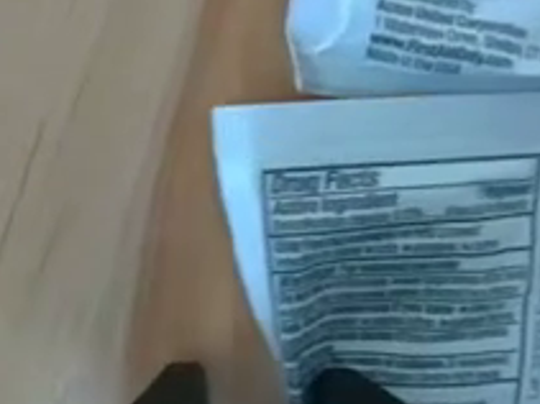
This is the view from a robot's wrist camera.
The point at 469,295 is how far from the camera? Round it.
~10 centimetres.
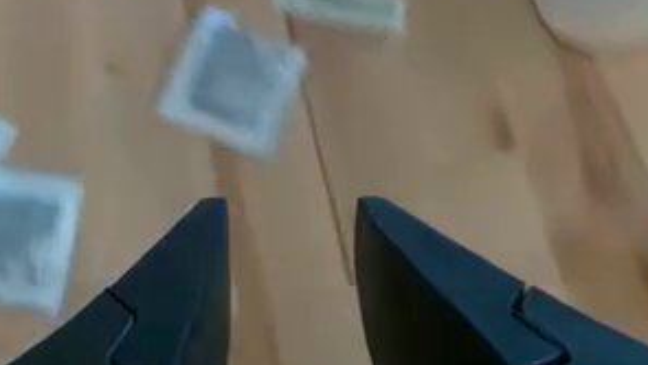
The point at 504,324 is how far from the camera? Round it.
~7 centimetres.
